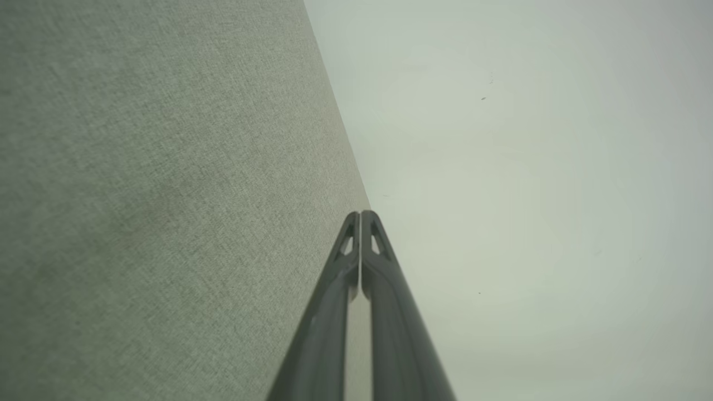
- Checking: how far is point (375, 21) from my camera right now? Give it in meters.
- around 0.425m
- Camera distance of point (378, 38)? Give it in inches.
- around 17.0in
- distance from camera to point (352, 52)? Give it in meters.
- around 0.443m
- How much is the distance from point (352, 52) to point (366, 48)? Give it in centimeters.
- around 2.4cm
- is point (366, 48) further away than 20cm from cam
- yes
